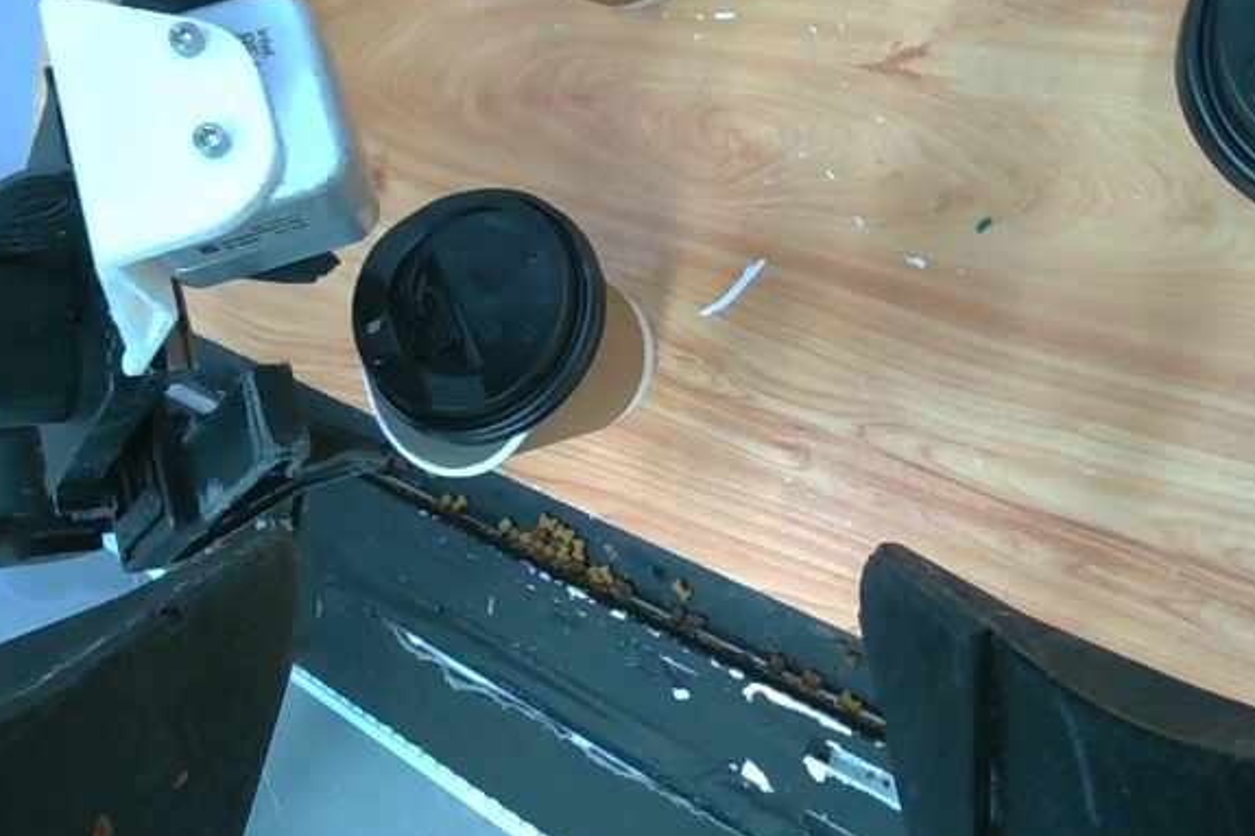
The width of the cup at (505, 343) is 3.4 in.
